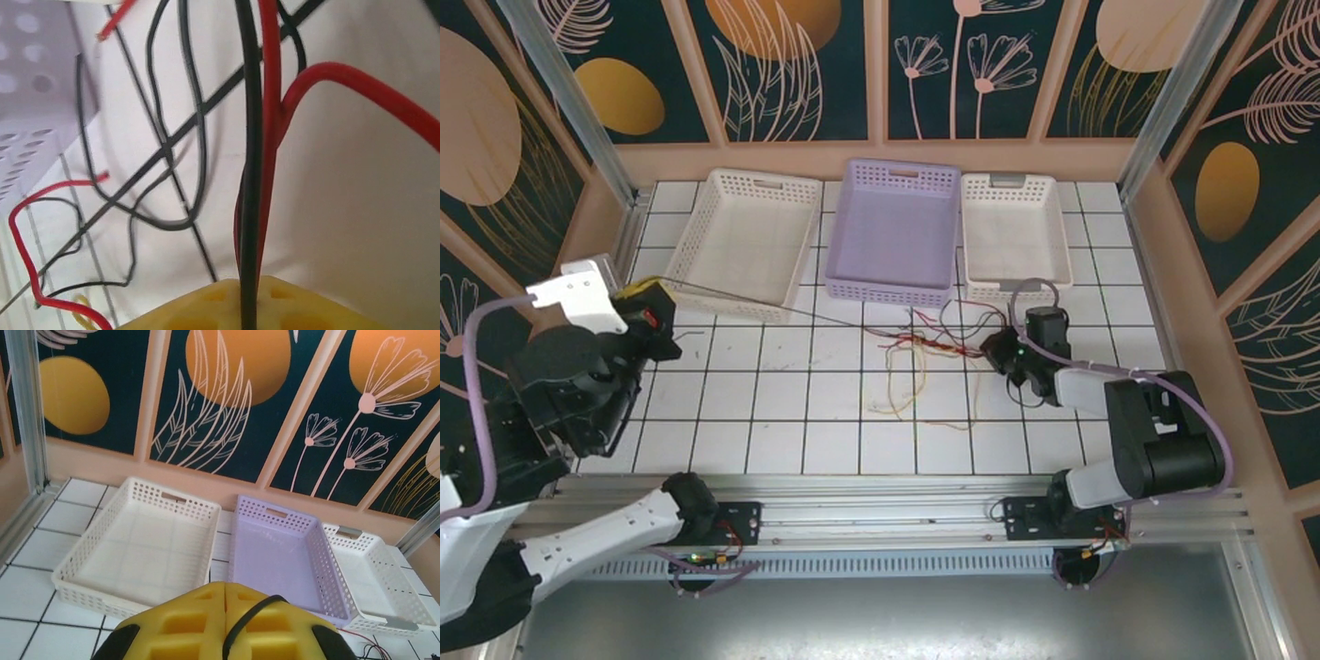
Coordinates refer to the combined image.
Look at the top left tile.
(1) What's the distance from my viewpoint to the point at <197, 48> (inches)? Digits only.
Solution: 4.7
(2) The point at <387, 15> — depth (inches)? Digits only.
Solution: 2.9
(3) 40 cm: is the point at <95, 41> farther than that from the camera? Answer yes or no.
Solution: No.
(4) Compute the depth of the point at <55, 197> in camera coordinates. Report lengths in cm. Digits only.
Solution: 24.4
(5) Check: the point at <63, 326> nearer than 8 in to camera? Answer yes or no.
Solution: No.
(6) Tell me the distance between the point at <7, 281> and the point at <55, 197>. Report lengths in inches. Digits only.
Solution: 8.5
